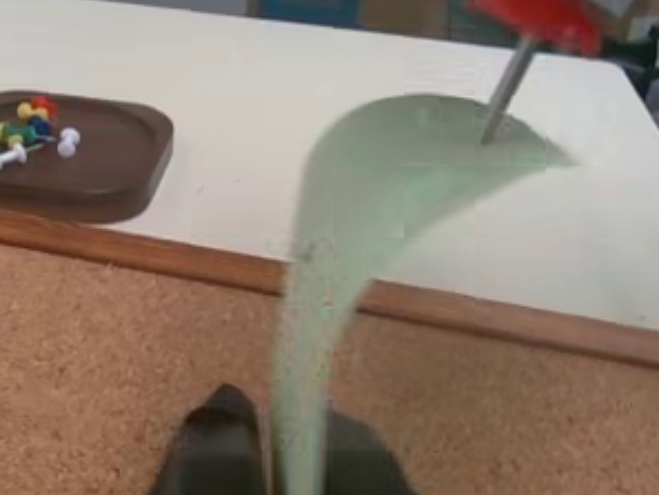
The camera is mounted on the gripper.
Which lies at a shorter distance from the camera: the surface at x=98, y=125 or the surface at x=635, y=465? The surface at x=635, y=465.
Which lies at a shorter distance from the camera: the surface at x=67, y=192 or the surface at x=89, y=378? The surface at x=89, y=378.
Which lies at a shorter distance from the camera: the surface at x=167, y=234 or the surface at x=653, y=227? The surface at x=167, y=234.
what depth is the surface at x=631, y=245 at Approximately 36 centimetres.
